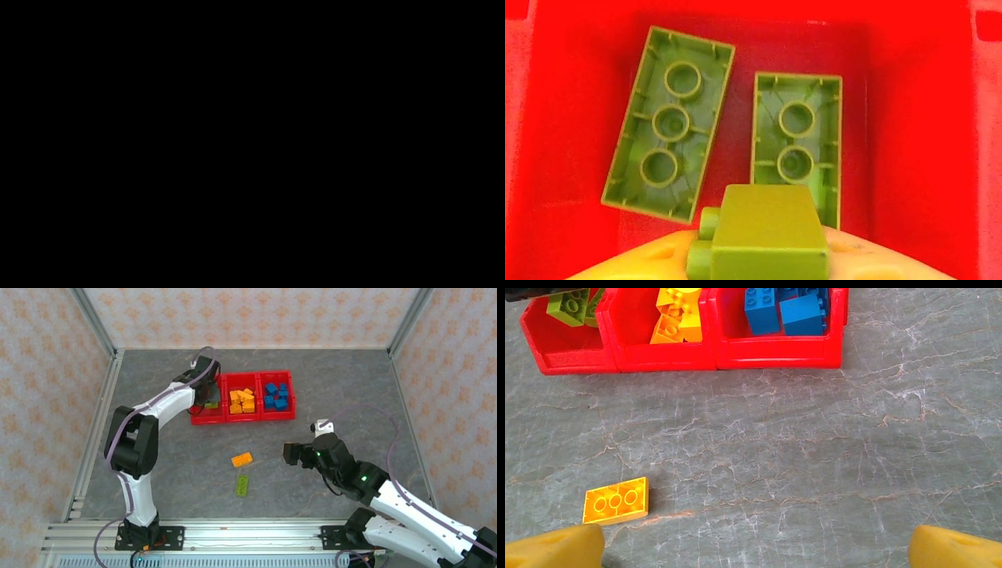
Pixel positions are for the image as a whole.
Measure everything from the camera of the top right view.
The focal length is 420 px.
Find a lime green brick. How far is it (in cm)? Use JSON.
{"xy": [768, 238], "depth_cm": 6.9}
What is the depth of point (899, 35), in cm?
14.1
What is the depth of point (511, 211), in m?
0.090
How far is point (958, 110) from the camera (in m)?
0.102
